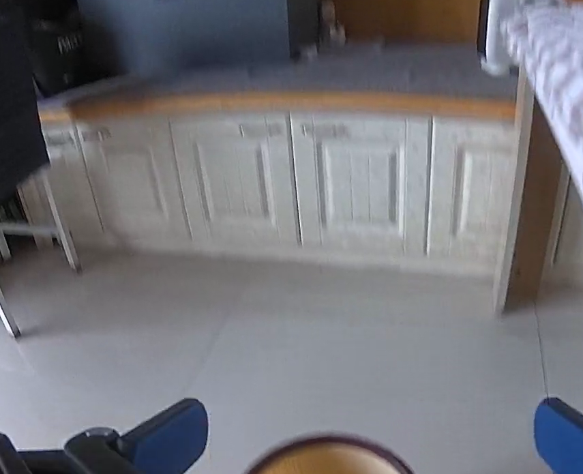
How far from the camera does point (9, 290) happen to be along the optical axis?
1.548 meters

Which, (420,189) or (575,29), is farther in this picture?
(420,189)

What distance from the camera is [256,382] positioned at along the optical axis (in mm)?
1102

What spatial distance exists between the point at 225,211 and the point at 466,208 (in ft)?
2.206

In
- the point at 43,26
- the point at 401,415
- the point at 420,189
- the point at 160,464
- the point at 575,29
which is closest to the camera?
the point at 160,464

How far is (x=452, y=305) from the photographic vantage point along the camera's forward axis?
124.4cm

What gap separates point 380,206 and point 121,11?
1.006 metres

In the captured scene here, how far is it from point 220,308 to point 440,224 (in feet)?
2.038

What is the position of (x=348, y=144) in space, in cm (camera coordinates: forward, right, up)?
(123.7, 13.6, 23.0)

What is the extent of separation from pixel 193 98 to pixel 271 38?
287 millimetres

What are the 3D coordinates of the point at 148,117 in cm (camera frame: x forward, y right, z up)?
(136.0, -40.6, 33.4)

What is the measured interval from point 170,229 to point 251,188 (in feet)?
1.101

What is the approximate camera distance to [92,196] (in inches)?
62.35

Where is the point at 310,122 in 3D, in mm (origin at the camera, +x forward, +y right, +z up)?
(1236, 42, 283)

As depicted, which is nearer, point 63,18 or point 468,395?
point 468,395

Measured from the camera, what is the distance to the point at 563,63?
0.414 m

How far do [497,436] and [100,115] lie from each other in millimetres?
1322

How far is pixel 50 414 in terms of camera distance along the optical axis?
1.065 meters

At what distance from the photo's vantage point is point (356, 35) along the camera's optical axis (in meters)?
1.631

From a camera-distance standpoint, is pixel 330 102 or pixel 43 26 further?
pixel 43 26

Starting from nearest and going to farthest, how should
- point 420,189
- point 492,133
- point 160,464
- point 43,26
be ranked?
point 160,464
point 492,133
point 420,189
point 43,26

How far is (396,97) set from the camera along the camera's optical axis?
1113 mm

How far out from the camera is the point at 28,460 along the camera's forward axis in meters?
0.082
